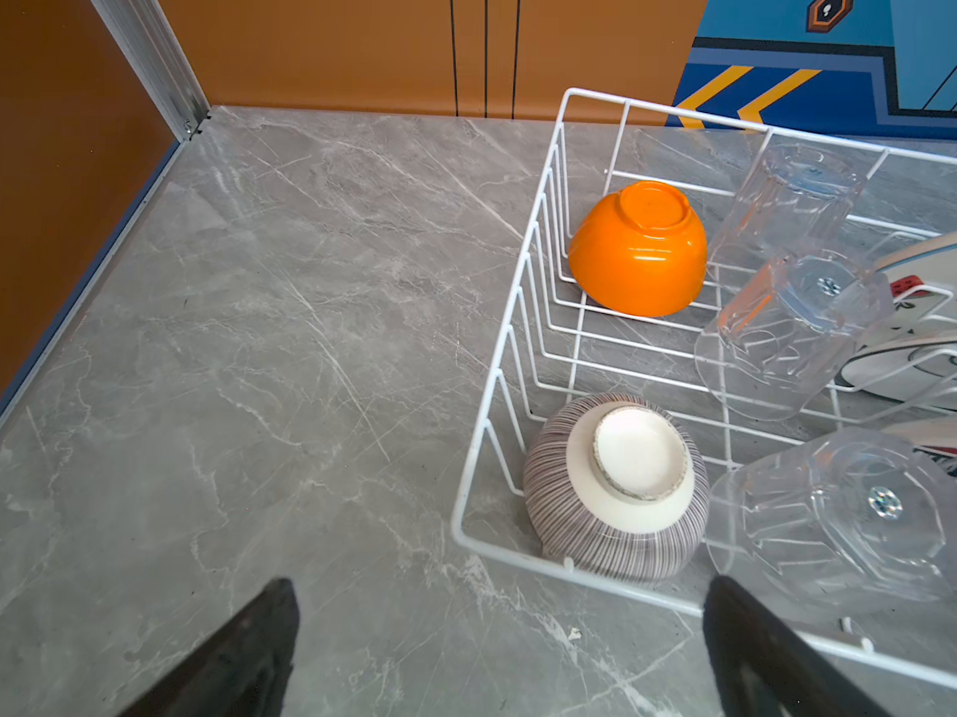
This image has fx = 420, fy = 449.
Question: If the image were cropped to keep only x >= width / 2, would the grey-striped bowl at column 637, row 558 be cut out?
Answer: No

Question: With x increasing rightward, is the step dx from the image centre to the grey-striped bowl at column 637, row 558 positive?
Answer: Yes

